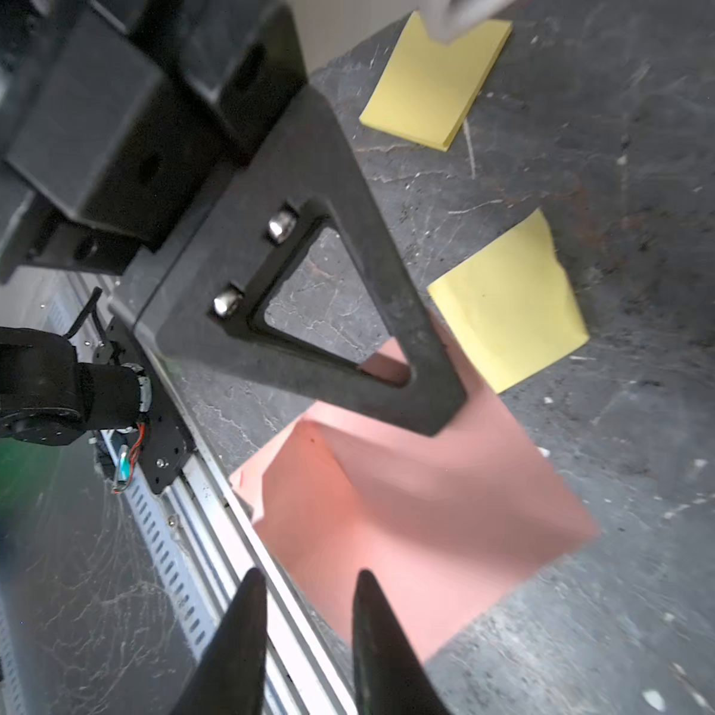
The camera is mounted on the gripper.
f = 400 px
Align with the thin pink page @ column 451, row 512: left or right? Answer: right
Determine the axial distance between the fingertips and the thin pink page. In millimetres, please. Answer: 19
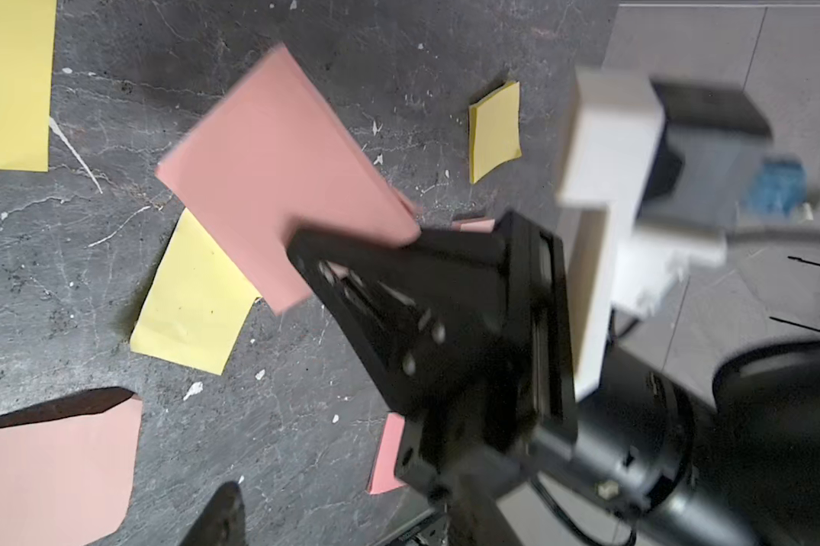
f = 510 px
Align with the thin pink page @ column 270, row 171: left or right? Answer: left
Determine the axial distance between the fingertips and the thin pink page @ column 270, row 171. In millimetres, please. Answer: 116
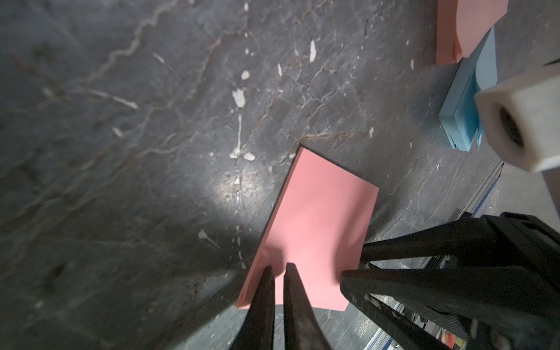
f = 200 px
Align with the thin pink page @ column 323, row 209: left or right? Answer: right
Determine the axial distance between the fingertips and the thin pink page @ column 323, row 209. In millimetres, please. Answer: 21
